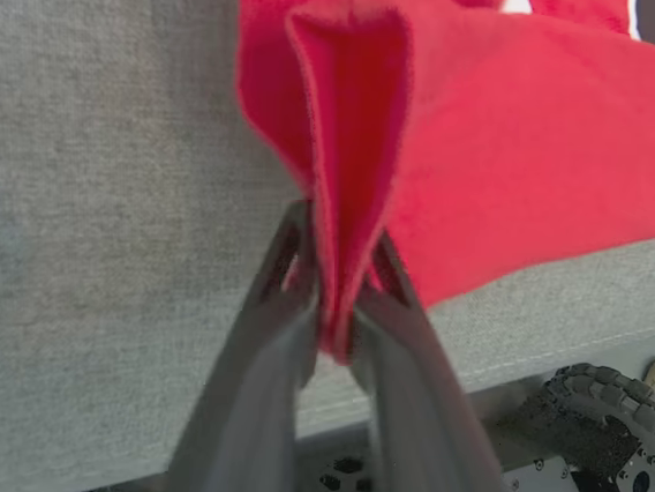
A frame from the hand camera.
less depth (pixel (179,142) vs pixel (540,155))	pixel (179,142)
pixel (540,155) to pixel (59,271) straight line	0.123 metres
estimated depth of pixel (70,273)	0.109 metres
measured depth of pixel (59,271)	0.108 metres
